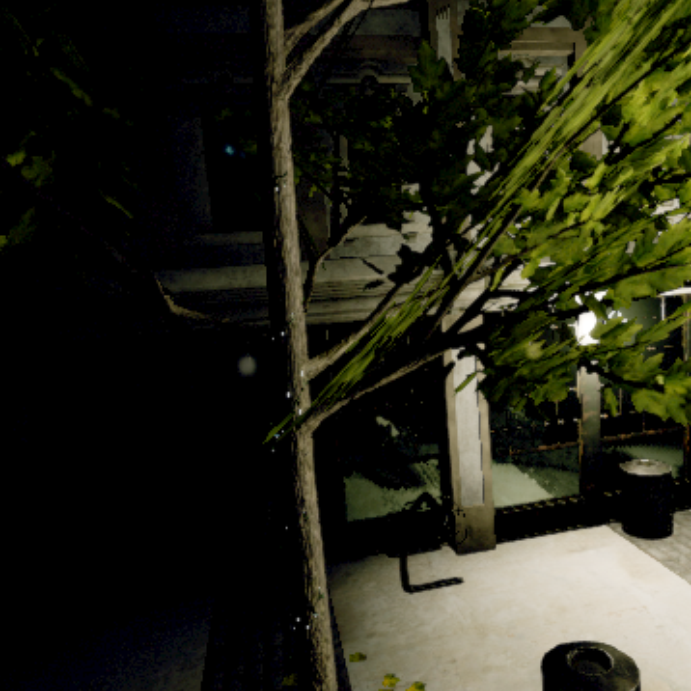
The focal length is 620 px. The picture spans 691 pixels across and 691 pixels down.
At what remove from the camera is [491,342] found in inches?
97.2

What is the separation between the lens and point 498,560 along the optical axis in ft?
23.8

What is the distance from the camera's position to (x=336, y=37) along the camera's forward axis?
7052 mm

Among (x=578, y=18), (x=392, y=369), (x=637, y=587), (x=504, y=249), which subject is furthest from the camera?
(x=637, y=587)

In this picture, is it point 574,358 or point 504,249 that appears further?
point 504,249

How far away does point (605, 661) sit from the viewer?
150 inches

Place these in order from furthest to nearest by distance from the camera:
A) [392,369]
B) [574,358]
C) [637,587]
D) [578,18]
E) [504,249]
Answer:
[637,587] > [392,369] > [504,249] > [578,18] > [574,358]

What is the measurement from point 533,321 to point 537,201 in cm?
61

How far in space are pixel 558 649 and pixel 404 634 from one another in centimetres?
229

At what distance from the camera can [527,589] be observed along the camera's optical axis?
6.51 m

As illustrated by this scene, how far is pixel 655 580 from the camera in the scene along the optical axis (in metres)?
6.36

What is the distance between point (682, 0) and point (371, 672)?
5.44 m

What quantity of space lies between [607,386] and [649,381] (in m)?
0.19

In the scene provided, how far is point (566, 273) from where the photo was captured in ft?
8.83

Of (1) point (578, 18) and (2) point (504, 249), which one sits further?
(2) point (504, 249)

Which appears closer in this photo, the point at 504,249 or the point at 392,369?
the point at 504,249

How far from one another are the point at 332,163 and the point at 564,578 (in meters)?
5.06

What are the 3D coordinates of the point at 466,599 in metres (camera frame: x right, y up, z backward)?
(1.33, -2.73, -6.48)

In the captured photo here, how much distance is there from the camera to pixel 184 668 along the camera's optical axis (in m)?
5.92

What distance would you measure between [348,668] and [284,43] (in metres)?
5.06

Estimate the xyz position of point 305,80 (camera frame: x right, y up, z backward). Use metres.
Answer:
(-0.33, 2.47, -5.89)

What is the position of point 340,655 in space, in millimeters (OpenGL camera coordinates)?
(-11, -2919, -5795)

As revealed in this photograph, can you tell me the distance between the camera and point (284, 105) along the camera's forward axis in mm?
3545
